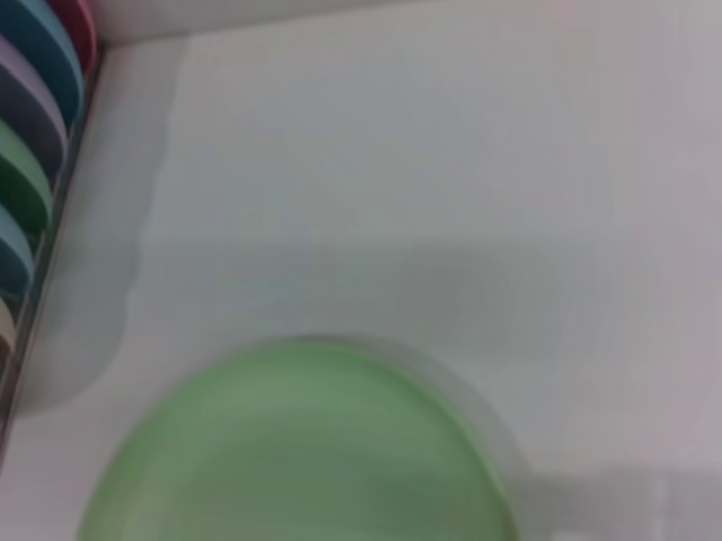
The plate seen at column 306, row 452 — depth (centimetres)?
It's about 32.0 centimetres away.
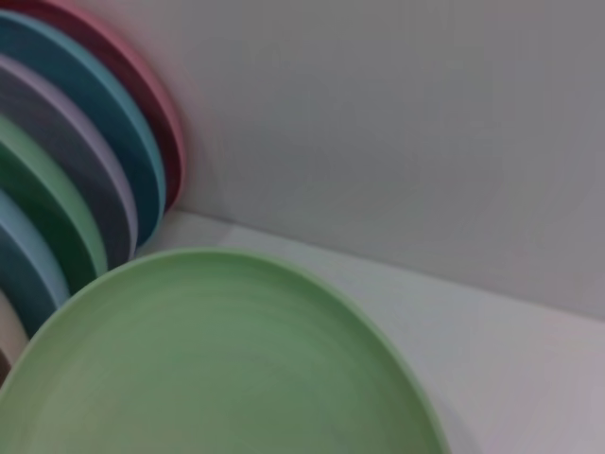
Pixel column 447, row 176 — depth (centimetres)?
It's about 37.8 centimetres away.
